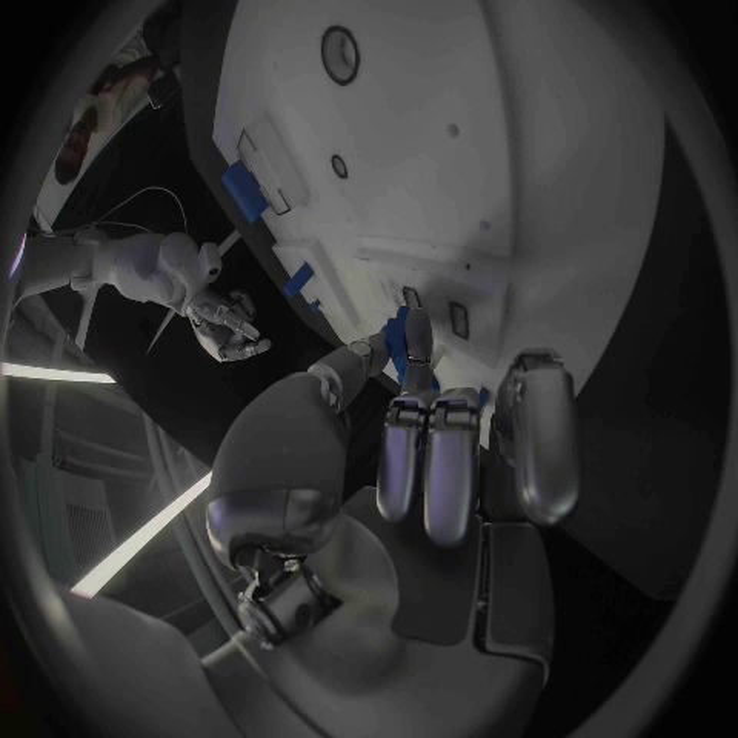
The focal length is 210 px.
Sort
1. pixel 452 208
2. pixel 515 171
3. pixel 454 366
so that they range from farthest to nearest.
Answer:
1. pixel 454 366
2. pixel 452 208
3. pixel 515 171

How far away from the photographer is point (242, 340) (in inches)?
12.66

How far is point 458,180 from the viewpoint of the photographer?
0.060 metres

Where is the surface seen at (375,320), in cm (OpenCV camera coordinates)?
(0.4, -4.4, 23.3)

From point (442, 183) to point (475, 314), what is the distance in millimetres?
57

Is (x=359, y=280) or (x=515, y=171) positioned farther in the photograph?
(x=359, y=280)

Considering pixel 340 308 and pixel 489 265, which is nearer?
pixel 489 265

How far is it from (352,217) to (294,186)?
6.5 cm

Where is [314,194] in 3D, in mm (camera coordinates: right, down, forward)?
(-46, -113, 142)

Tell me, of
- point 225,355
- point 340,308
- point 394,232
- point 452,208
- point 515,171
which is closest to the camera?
point 515,171

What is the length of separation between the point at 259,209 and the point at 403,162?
8.00 inches

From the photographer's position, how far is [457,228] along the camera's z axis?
0.076 meters

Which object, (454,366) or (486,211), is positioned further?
(454,366)

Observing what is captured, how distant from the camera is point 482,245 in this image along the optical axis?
7.3 centimetres

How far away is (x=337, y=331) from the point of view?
413mm

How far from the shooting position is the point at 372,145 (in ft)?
0.237

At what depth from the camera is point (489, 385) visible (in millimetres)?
150

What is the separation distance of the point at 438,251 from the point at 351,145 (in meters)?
0.063

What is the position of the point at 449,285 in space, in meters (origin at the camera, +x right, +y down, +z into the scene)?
(0.041, -0.036, 0.103)

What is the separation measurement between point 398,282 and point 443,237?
52mm

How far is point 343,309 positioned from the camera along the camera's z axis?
0.814ft

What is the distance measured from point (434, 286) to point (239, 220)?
0.540 metres

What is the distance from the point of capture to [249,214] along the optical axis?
19.1cm
